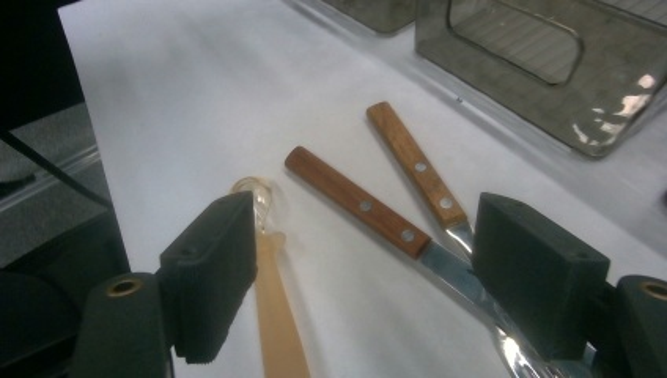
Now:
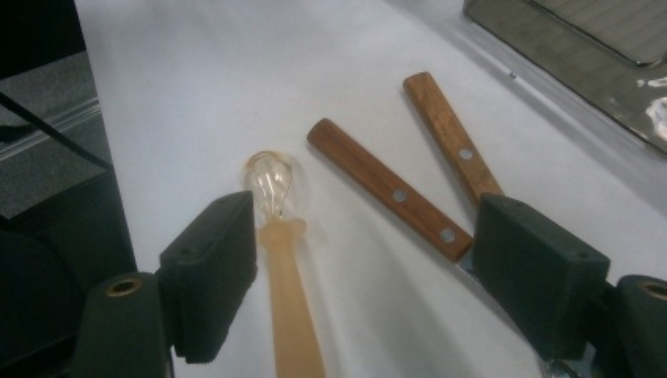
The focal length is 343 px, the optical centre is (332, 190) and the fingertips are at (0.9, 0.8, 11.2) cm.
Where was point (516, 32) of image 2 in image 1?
[459, 64]
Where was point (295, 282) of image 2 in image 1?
[278, 287]
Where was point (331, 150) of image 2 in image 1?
[305, 172]
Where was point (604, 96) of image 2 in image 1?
[535, 112]
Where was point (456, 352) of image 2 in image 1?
[422, 337]
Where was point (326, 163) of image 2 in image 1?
[302, 184]
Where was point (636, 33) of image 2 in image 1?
[552, 62]
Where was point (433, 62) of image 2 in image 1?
[391, 93]
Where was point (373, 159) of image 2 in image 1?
[342, 178]
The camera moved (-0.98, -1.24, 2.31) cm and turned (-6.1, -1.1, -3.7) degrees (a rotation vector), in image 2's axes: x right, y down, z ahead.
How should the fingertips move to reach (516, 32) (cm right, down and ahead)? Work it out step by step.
In image 1: (459, 64)
Lens distortion: small
With the camera's turn undone = (459, 64) rotated by (6.1, 1.1, 3.7) degrees = (482, 29)
Shift in x = 482 - 516 = -34 px
Pixels from centre = 482 - 332 = 150 px
Depth = (focal length * move right - pixels from centre * move ahead) / shift = (343 * (-0.98) - 150 * 2.31) / (-34) = (-336.14 - 346.5) / (-34) = -682.64 / (-34) = 20.1 cm
Right of the camera ≈ 10.9 cm
Down from the camera ≈ -9.4 cm
From the fingertips = (right, down, depth) - fingertips = (10.9, -9.4, 20.1) - (0.9, 0.8, 11.2) = (10.0, -10.2, 8.9) cm
If I closed now, would that point be between the fingertips? no
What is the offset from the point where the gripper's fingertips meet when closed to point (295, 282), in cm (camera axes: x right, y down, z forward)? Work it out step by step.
In image 1: (278, 287)
Lens distortion: small
With the camera's turn undone = (278, 287) rotated by (6.1, 1.1, 3.7) degrees = (281, 245)
Shift in y = 245 - 282 = -37 px
Pixels from centre = 245 - 190 = 55 px
Depth = (focal length * move down - pixels from centre * move ahead) / shift = (343 * (-1.24) - 55 * 2.31) / (-37) = (-425.32 - 127.05) / (-37) = -552.37 / (-37) = 14.9 cm
Right of the camera = (x - centre x) * depth / focal length = (295 - 332) * 14.9 / 343 = -1.6 cm
Down from the camera = (y - centre y) * depth / focal length = (282 - 190) * 14.9 / 343 = 4.0 cm
From the fingertips = (right, down, depth) - fingertips = (-1.6, 4.0, 14.9) - (0.9, 0.8, 11.2) = (-2.5, 3.2, 3.7) cm
If I closed now, would that point be between the fingertips? no
